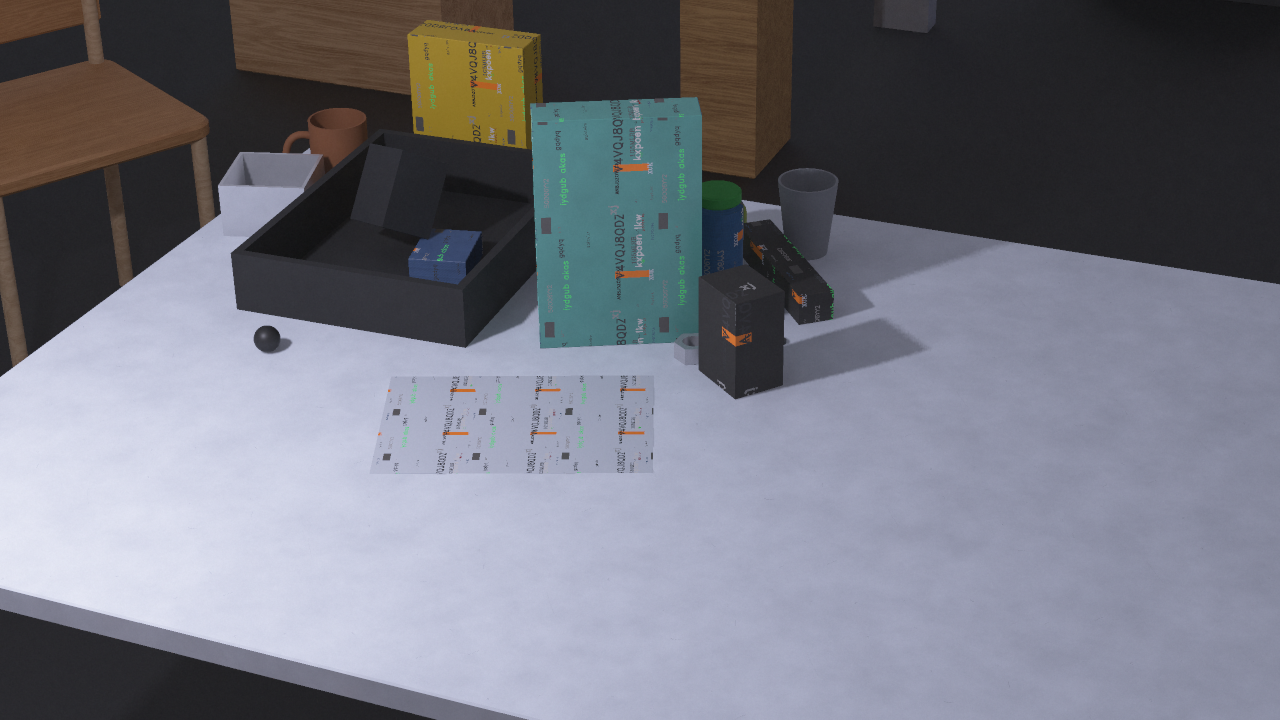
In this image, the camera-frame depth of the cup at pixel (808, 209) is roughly 2.7 m.
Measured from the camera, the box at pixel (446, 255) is 2.7 m away.
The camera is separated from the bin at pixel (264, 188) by 2.8 m.
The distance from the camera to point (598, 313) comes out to 2.6 m.
